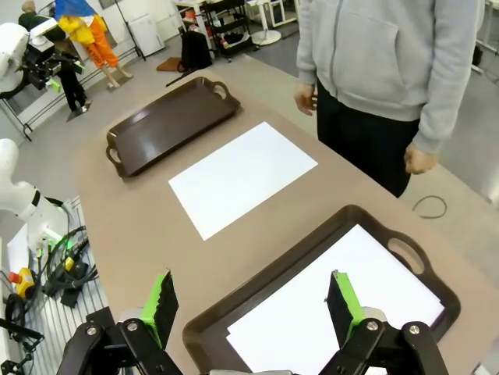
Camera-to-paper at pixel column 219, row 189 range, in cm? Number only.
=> 62.3
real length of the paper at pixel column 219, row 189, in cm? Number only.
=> 29.2
